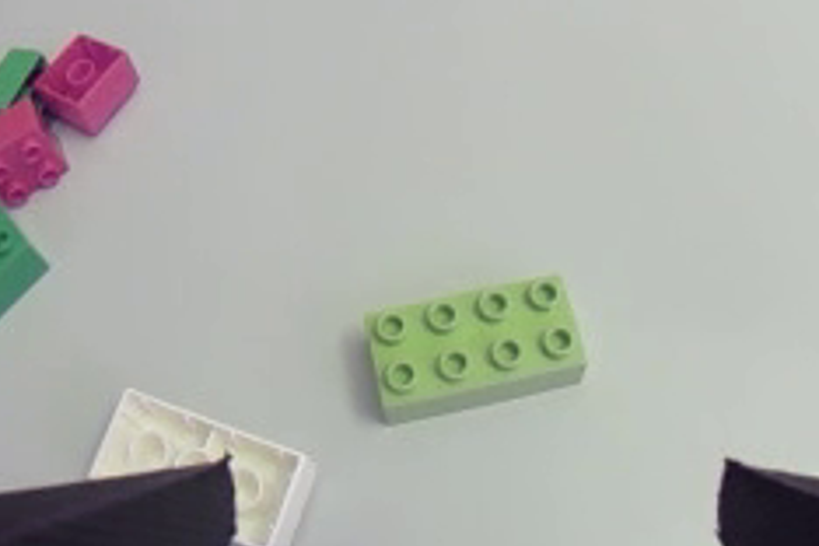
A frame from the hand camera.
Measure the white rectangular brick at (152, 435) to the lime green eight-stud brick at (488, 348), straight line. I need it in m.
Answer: 0.106 m
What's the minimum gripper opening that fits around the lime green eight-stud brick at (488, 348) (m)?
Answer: 0.033 m
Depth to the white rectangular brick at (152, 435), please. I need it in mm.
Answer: 222 mm
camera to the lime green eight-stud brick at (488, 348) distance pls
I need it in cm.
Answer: 23.7 cm
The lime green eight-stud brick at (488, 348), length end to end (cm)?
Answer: 6.1 cm
